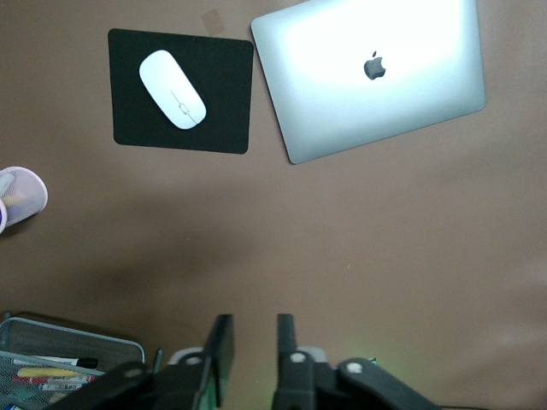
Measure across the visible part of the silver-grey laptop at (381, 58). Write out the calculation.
Physical size ≈ 30.3 cm
Opposite edges: (270, 91), (479, 31)
Size in pixels = sqrt((479 - 270)^2 + (91 - 31)^2) = 217 px
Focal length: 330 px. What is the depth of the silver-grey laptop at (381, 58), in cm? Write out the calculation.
Distance = focal length * physical size / size in pixels = 330 * 30.3 / 217 = 46.1 cm
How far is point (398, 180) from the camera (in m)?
0.527
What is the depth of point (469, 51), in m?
0.466
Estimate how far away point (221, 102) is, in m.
0.490
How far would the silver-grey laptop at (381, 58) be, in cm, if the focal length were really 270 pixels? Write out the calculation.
Distance = focal length * physical size / size in pixels = 270 * 30.3 / 217 = 37.7 cm
